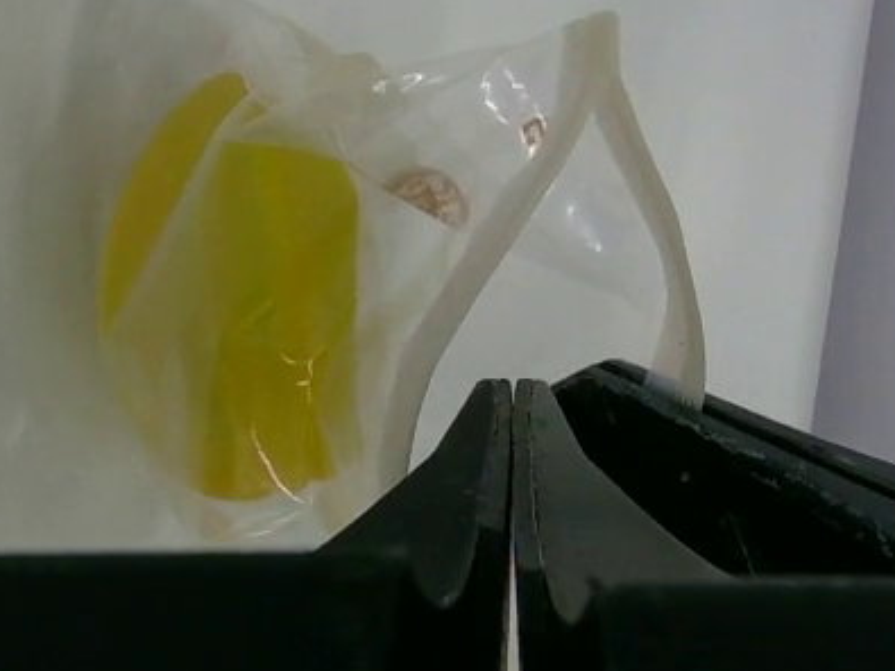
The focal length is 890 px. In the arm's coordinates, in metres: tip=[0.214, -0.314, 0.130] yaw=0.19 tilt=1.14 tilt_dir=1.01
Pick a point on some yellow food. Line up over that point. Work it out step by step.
Yellow food: at (229, 298)
Where the gripper would land: (511, 403)
Gap right in the image: about 0.022 m (measured in the arm's xy plane; from this camera angle, the point appears left of the landing spot)
Gap up in the image: about 0.007 m
Image right, in the arm's axes = (cos(yaw), sin(yaw)) = (cos(0.19), sin(0.19)) = (0.982, 0.189)
Image up, in the arm's axes = (-sin(yaw), cos(yaw)) = (-0.189, 0.982)
Move = gap right * image right + gap up * image up = 0.022 * (0.982, 0.189) + 0.007 * (-0.189, 0.982) = (0.020, 0.011) m
New position = tip + move = (0.214, -0.314) + (0.020, 0.011) = (0.234, -0.303) m
Length of the move = sqrt(0.020^2 + 0.011^2) = 0.023 m
Lined up before the move (within 0.02 m)? 0.023 >= 0.02, so no
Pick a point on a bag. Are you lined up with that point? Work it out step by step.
Bag: at (309, 209)
Where the gripper would land: (511, 403)
Gap right in the image: about 0.040 m (measured in the arm's xy plane; from this camera angle, the point appears left of the landing spot)
Gap up in the image: about 0.029 m
Image right, in the arm's axes = (cos(yaw), sin(yaw)) = (cos(0.19), sin(0.19)) = (0.982, 0.189)
Image up, in the arm's axes = (-sin(yaw), cos(yaw)) = (-0.189, 0.982)
Move = gap right * image right + gap up * image up = 0.040 * (0.982, 0.189) + 0.029 * (-0.189, 0.982) = (0.034, 0.036) m
New position = tip + move = (0.214, -0.314) + (0.034, 0.036) = (0.248, -0.278) m
Length of the move = sqrt(0.034^2 + 0.036^2) = 0.050 m
Lined up (within 0.02 m)? 0.050 >= 0.02, so no
